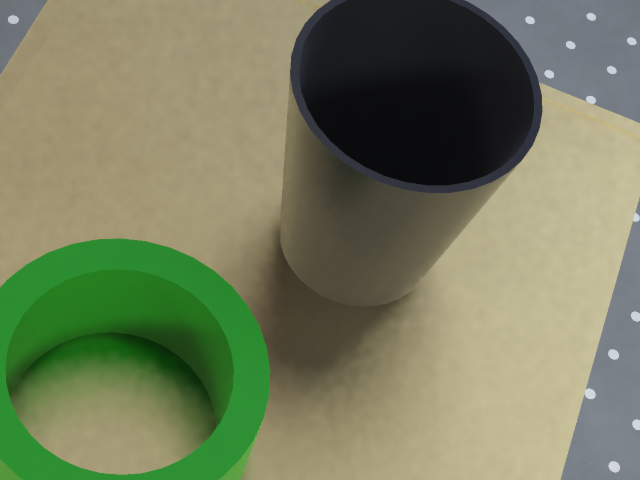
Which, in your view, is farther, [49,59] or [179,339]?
[49,59]

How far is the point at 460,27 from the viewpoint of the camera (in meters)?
0.534

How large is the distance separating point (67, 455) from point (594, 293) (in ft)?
0.734

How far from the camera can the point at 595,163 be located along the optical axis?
635mm

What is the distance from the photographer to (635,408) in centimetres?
123.9

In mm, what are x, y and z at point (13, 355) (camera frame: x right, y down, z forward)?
(-106, 40, 506)

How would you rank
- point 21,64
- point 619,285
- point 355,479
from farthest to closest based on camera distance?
point 619,285, point 21,64, point 355,479

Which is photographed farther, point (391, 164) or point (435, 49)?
point (391, 164)

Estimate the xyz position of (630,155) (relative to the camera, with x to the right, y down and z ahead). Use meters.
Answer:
(0.136, -0.037, 0.641)

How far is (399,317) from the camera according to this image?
57.7 cm

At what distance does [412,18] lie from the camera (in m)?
0.536

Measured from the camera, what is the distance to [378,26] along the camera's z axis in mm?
538

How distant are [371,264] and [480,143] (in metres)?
0.062

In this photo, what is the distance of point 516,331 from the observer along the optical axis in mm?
583

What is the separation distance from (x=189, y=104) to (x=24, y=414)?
0.508 ft

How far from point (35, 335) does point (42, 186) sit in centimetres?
8.0

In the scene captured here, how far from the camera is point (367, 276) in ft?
1.798
